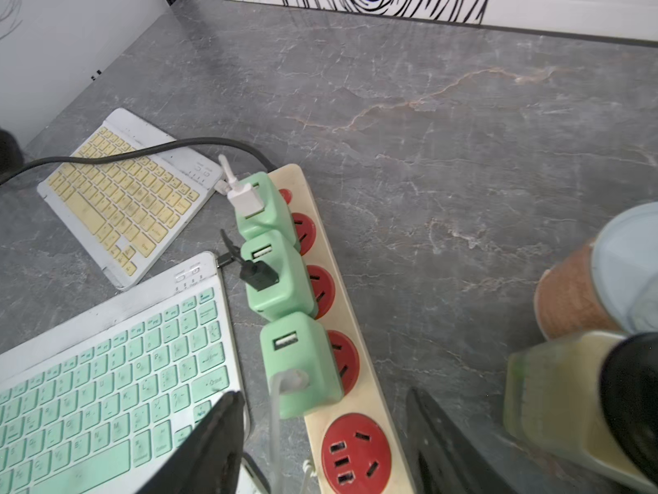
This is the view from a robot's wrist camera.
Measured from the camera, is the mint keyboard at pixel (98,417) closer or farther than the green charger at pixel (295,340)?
Farther
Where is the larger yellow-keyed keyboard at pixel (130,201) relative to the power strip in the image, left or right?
Left
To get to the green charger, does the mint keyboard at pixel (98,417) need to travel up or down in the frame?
Up
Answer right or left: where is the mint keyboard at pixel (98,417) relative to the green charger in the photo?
Left
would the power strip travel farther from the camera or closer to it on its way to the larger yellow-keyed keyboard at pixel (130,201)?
Farther
